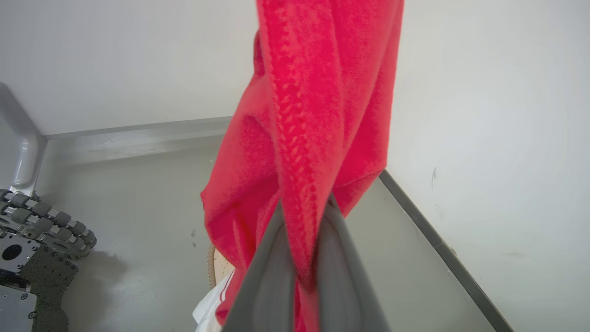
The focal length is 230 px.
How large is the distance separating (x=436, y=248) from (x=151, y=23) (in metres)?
1.021

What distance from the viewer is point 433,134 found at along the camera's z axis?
2.256 feet

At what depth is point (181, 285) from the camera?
55.8 cm

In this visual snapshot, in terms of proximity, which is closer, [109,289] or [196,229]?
[109,289]

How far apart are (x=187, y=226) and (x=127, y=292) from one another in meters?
0.211

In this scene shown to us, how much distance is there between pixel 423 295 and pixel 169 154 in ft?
2.947

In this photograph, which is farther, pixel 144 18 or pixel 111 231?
pixel 111 231

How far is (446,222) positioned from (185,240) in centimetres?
76.8

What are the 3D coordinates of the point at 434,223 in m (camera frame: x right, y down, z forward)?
(0.435, 0.134, 0.716)

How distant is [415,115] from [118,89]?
886mm

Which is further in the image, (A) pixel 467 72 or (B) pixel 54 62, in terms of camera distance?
(A) pixel 467 72

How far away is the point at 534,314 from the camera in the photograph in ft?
1.640

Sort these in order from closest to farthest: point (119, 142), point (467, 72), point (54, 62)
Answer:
point (54, 62) < point (467, 72) < point (119, 142)

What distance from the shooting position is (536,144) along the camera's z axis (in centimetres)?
47.6

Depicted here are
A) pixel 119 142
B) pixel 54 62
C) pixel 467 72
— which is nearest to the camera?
pixel 54 62

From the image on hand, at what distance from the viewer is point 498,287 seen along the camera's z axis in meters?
0.568

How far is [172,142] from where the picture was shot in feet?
2.410

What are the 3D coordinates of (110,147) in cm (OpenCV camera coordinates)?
(-57.8, -10.3, 69.0)

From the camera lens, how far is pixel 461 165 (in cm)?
62.7

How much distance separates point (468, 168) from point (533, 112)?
0.184 metres

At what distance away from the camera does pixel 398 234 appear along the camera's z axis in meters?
0.793

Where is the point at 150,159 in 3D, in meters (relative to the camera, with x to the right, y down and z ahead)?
(-0.464, -0.069, 0.716)

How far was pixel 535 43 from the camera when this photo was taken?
1.496ft
